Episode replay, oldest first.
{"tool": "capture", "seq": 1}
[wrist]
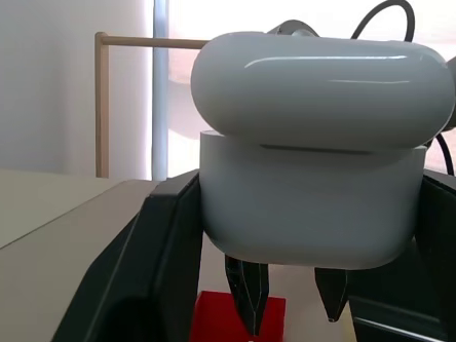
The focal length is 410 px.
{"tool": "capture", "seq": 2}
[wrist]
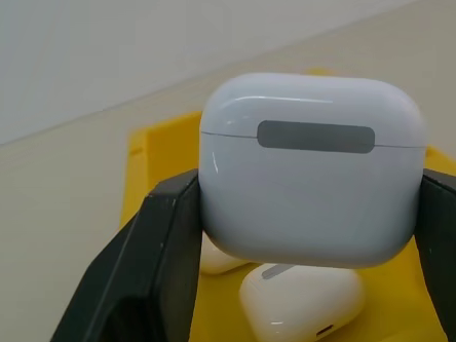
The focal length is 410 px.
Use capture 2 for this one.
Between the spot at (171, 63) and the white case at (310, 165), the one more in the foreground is the white case at (310, 165).
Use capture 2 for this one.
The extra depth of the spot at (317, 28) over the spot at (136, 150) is 0.29 m.
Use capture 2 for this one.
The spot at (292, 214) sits 0.09 m from the camera.
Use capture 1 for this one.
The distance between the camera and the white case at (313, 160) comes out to 0.08 m.
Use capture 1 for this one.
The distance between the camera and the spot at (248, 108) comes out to 0.08 m.
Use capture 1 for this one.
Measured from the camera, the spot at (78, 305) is 0.07 m away.
